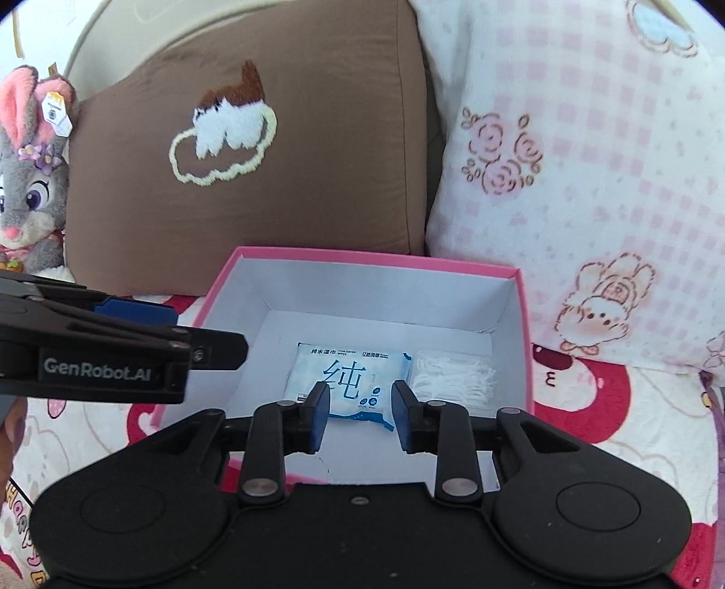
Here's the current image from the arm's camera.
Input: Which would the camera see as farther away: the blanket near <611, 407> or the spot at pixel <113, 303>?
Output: I think the blanket near <611, 407>.
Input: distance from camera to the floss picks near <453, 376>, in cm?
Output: Close to 31.1 centimeters.
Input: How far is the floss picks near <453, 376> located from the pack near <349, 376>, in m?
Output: It comes to 0.102 meters.
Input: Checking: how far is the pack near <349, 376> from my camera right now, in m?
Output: About 0.332 meters from the camera.
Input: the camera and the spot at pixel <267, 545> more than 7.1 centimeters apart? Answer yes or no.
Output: no
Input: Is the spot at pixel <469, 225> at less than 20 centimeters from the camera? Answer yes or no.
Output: no
